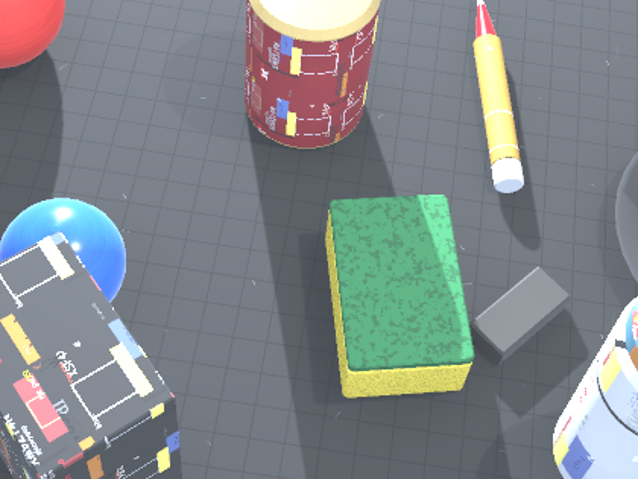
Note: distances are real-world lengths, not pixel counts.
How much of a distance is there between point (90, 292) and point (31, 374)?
0.042m

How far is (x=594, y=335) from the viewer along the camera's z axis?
0.701 metres

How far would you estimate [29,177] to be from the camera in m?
0.730

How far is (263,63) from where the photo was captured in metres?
0.693

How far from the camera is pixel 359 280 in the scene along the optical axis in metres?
0.662

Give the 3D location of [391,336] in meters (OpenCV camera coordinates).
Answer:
(0.037, 0.050, 0.647)

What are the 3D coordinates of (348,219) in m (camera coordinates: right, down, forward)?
(0.016, -0.011, 0.681)

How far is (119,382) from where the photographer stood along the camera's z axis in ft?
1.637

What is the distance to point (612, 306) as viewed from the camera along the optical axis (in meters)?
0.711

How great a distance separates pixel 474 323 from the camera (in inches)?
26.96

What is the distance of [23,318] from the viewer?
510mm

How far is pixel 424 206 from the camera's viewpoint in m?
0.688

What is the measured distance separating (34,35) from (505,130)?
0.284 m

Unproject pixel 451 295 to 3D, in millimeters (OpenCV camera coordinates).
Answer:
(71, 30, 661)
